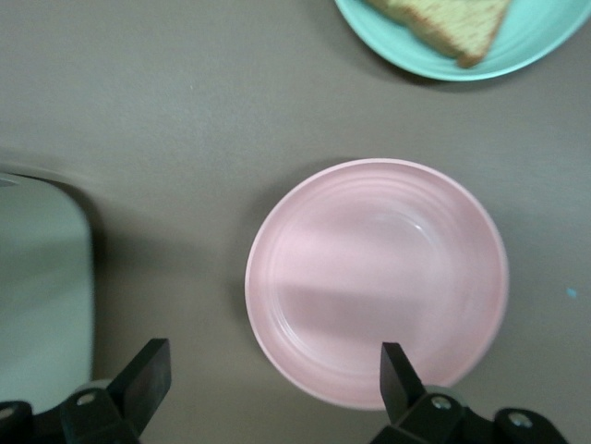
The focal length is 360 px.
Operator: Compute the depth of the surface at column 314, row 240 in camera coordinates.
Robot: 289mm
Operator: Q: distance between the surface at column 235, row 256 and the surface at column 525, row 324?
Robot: 250mm
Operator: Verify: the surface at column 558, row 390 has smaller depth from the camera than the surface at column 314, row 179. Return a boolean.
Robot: False
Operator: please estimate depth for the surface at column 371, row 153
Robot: 279mm
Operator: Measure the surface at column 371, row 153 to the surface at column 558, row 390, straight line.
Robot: 263mm
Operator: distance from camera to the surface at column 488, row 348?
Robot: 303mm
